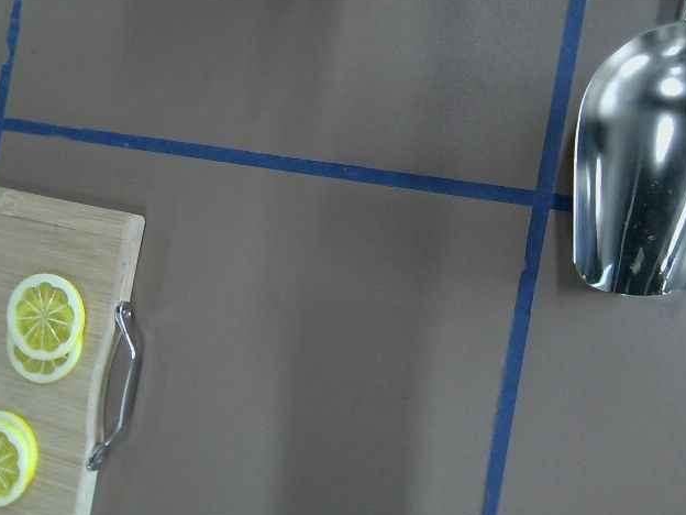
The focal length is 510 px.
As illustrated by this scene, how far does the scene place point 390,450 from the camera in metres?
0.33

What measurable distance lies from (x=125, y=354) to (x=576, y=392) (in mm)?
301

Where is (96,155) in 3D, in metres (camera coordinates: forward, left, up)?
(0.372, 0.181, 0.075)

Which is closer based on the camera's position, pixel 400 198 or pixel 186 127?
pixel 400 198

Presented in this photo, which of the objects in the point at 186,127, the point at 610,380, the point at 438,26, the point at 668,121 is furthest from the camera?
the point at 186,127

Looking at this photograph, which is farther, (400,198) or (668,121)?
(400,198)

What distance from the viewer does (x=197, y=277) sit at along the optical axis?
1.169ft

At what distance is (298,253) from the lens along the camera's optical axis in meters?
0.34

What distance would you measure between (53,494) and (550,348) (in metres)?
0.35

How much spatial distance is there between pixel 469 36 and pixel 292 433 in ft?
0.94

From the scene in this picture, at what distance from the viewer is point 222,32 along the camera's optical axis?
0.36 metres

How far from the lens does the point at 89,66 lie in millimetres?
375

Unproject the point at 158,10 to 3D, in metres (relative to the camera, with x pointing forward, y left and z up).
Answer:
(0.366, 0.133, 0.179)

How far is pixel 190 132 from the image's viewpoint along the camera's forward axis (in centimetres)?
36.0

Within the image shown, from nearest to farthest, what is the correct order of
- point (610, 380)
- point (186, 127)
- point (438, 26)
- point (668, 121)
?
1. point (668, 121)
2. point (610, 380)
3. point (438, 26)
4. point (186, 127)

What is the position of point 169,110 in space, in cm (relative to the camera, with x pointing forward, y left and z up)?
(36.3, 12.4, 10.5)

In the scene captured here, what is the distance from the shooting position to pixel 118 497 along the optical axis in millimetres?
363

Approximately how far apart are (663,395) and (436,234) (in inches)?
6.47

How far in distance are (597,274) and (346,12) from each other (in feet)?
0.76

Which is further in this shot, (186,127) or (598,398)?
(186,127)

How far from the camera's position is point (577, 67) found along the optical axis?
31.6 centimetres

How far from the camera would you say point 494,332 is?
321 mm

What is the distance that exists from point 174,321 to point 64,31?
23.5 cm
